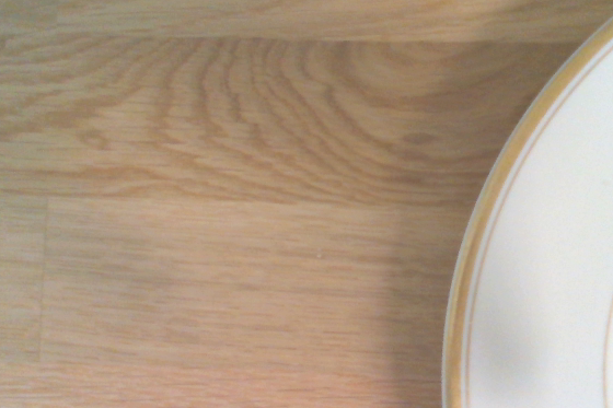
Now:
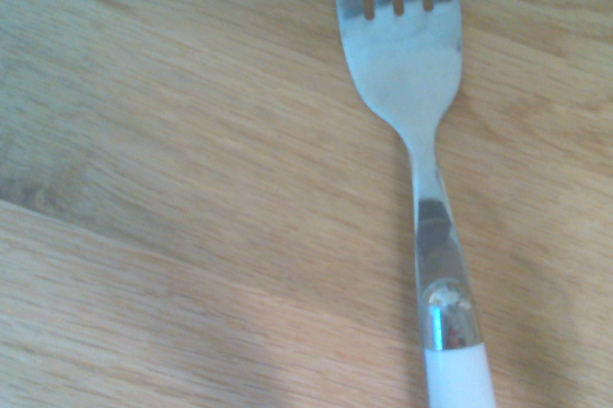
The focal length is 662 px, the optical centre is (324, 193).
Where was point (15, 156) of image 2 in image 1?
out of view
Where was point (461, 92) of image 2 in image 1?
out of view
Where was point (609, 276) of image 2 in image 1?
out of view
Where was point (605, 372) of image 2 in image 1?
out of view
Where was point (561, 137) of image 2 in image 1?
out of view
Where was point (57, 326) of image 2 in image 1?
out of view
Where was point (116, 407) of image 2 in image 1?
out of view
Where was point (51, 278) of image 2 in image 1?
out of view
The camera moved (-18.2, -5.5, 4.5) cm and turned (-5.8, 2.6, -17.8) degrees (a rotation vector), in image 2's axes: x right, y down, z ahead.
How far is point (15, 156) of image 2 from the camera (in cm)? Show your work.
In image 1: out of view, so can't triangulate
Estimated depth ~ 15.3 cm
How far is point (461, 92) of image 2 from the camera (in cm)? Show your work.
In image 1: out of view, so can't triangulate
Estimated depth ~ 15.4 cm
